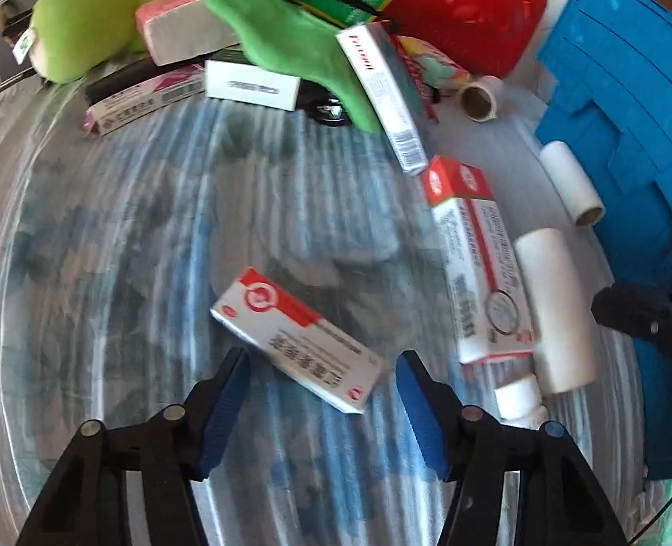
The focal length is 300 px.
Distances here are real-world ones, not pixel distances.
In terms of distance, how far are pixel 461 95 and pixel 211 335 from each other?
0.334 m

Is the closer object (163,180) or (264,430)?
(264,430)

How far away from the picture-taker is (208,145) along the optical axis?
17.0 cm

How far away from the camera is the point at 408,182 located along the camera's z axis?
195mm

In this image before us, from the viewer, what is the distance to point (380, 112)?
170 millimetres

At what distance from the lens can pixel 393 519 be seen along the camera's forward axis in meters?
0.099

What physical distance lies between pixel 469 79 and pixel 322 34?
21.6 cm

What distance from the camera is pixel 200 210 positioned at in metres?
0.147

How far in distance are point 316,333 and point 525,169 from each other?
29.1 centimetres

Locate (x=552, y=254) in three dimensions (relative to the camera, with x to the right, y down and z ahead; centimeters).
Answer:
(13.1, -1.2, 14.6)

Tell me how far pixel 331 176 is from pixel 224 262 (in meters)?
0.087

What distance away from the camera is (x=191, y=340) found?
117 mm

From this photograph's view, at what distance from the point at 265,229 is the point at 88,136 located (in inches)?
6.83

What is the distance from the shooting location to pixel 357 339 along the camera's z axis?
13.6 cm

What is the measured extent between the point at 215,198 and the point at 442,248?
5.28 inches

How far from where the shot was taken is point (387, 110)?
0.168 meters

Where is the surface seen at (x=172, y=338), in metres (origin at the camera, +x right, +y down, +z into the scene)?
(-0.071, 0.029, 0.115)

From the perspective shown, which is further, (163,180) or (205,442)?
(163,180)

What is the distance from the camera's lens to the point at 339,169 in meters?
0.185

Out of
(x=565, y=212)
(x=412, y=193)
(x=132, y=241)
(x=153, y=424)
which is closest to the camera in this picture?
(x=153, y=424)

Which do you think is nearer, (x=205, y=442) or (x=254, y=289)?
(x=205, y=442)

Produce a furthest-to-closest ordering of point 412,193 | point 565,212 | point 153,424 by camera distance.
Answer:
point 565,212
point 412,193
point 153,424

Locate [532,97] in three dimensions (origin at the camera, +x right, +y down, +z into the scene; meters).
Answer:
(0.426, -0.372, 0.455)
